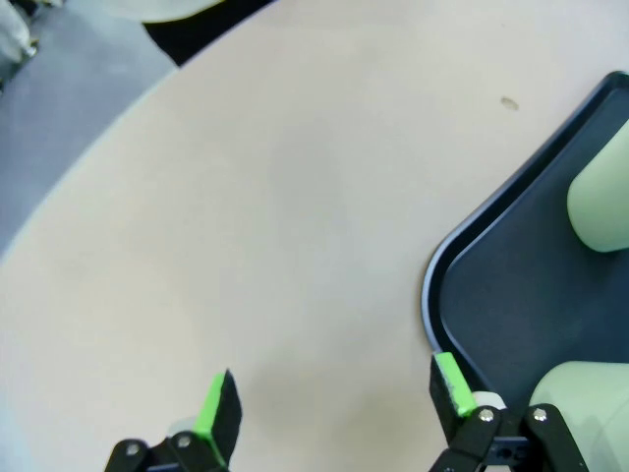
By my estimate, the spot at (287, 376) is 0.24m from the camera.
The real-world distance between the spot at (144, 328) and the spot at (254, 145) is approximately 0.18m.
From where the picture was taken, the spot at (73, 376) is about 0.27m away.
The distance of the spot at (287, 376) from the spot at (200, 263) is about 0.11m.
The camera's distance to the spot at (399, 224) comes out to 0.25m.
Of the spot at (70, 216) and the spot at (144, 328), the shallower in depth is the spot at (144, 328).
